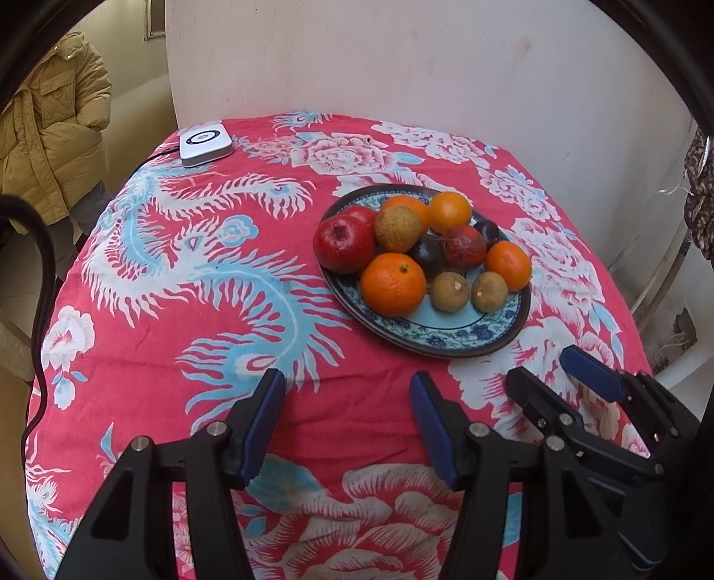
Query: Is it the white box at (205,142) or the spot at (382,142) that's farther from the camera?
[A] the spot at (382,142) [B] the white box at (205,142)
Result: A
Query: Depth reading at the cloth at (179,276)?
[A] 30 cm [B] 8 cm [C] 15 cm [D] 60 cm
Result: C
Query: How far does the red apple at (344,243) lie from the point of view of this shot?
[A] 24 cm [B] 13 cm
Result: B
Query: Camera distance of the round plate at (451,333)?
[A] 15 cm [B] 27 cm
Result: A
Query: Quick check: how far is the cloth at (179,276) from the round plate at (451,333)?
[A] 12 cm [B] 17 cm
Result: B
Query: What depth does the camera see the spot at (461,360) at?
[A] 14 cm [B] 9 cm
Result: A
